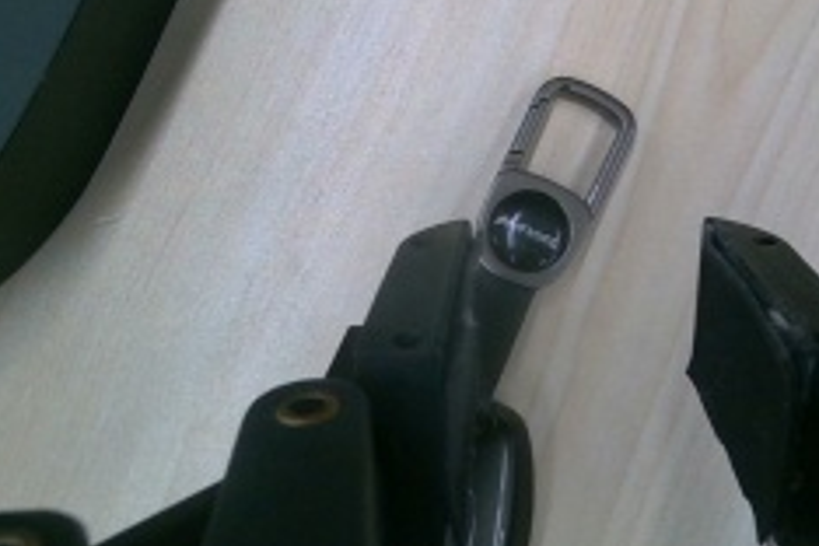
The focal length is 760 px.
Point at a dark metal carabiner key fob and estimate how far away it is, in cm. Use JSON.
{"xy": [537, 218], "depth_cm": 14.8}
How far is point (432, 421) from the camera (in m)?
0.075
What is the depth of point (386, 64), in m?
0.155
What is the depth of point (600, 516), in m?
0.153
